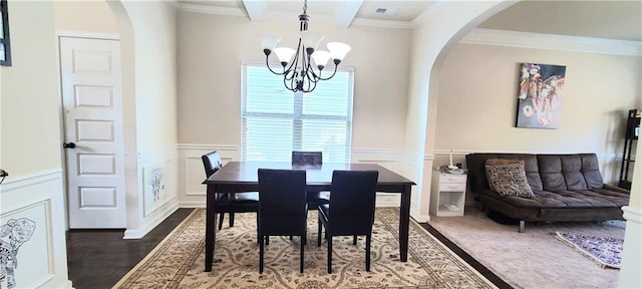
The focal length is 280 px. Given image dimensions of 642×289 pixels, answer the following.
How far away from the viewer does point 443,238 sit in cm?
313

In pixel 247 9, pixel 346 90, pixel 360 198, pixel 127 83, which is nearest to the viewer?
pixel 360 198

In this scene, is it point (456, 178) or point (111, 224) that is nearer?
point (111, 224)

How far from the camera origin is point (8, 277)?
1514mm

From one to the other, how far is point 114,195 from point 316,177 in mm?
2196

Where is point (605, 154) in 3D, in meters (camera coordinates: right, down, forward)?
(4.62, 0.15, 4.61)

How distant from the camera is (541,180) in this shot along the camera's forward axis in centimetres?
406

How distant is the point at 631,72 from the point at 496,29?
255 centimetres

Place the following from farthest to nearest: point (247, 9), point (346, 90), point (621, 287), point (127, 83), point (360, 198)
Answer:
point (346, 90)
point (247, 9)
point (127, 83)
point (360, 198)
point (621, 287)

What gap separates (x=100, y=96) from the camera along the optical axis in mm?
2881

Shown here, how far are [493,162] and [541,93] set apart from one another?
1402 millimetres

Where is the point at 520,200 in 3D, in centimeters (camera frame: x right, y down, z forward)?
(240, 67, 342)

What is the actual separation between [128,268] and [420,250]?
2.60 meters

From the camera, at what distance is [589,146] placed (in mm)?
4551

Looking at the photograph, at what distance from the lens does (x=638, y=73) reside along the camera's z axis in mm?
4520

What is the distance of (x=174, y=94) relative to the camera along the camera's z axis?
3729 mm

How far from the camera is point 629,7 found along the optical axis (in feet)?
10.4

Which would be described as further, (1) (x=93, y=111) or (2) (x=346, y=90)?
(2) (x=346, y=90)

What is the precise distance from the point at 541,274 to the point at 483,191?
64.0 inches

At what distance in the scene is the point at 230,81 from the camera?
392cm

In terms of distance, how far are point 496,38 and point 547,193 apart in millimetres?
2277

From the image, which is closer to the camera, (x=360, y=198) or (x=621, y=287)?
(x=621, y=287)

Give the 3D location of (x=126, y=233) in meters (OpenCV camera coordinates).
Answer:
(-1.96, 0.89, 2.86)
